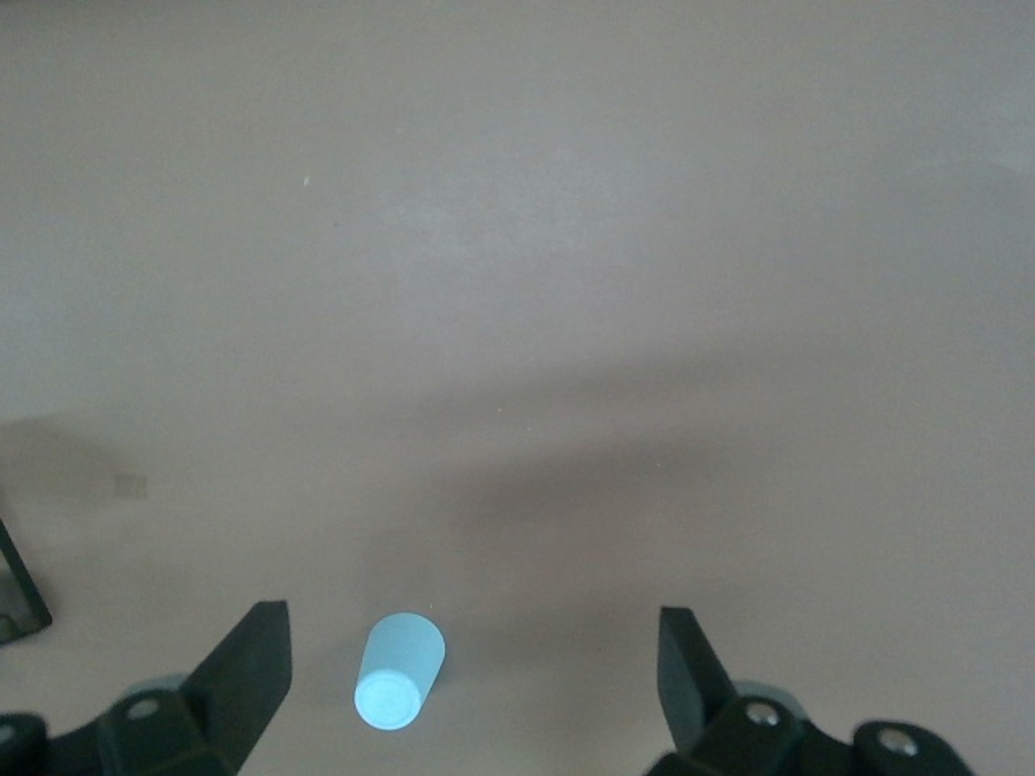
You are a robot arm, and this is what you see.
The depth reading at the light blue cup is 21 inches.
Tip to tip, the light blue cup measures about 4 inches.
